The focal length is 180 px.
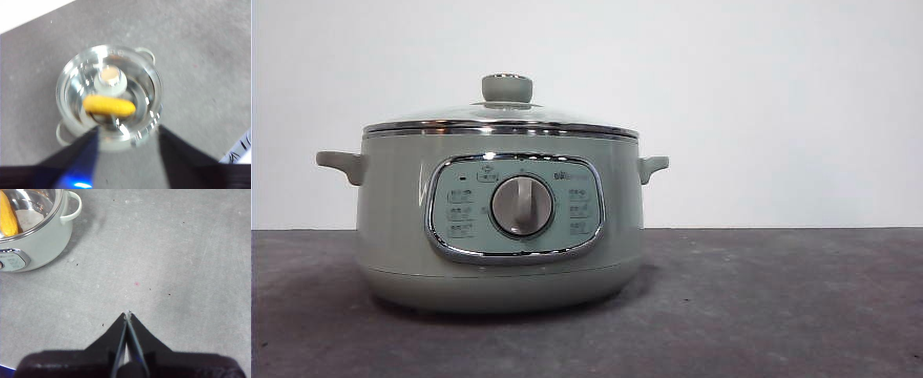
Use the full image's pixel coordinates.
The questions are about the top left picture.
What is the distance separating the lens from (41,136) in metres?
0.493

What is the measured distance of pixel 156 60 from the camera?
621mm

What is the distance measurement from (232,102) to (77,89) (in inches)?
18.52

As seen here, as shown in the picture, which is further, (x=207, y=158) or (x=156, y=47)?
(x=156, y=47)

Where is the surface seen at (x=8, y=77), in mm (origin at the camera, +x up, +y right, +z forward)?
(54, -382, 572)

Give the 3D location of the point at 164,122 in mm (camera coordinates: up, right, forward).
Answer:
(-80, 105, 523)

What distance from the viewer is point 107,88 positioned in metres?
0.359

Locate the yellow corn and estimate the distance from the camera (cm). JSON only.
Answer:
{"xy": [110, 105], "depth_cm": 44.4}

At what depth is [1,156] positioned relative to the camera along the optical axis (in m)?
0.466

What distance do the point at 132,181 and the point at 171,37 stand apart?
0.510m

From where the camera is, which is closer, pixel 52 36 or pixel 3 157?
pixel 3 157

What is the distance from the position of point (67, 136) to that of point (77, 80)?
16.5cm

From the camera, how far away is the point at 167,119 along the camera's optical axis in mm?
527

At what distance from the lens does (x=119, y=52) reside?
17.67 inches

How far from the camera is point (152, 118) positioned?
0.383 m

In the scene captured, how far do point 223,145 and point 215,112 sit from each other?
9.9 cm

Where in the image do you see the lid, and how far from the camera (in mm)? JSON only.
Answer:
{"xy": [74, 78], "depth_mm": 435}

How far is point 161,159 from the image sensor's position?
0.475 metres

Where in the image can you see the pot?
(145, 53)

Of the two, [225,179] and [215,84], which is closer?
[225,179]
